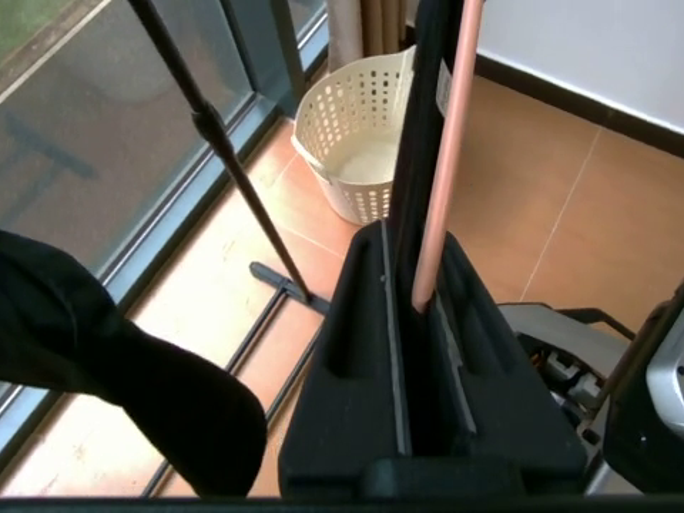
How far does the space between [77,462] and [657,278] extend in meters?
1.70

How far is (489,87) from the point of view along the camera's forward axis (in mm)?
1629

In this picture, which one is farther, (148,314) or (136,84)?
(148,314)

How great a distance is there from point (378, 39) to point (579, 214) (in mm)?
829

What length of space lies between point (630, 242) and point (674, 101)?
437 millimetres

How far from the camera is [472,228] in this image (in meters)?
1.41

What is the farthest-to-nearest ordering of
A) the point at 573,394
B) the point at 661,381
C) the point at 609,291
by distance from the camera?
the point at 609,291 > the point at 573,394 > the point at 661,381

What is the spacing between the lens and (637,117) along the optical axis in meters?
1.41

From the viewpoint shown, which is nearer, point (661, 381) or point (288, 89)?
point (661, 381)

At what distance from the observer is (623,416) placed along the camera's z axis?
14.42 inches

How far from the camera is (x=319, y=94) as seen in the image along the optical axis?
127.7 centimetres

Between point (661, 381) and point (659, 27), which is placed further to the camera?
point (659, 27)

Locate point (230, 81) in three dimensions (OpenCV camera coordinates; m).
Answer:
(-0.348, -0.547, 1.465)

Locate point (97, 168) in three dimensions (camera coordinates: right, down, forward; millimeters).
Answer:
(-598, -215, 1165)

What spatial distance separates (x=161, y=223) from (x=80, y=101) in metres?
0.49

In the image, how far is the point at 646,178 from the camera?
1.41 meters

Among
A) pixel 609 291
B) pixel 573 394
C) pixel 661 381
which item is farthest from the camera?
pixel 609 291

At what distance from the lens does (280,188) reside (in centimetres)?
153.9

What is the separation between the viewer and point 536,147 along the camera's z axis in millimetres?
1506

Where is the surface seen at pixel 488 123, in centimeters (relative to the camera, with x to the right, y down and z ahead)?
(50.6, -46.1, 156.7)

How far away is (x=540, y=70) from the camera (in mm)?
1539

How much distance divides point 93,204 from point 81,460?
68.7 cm

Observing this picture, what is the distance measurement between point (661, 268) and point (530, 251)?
381mm
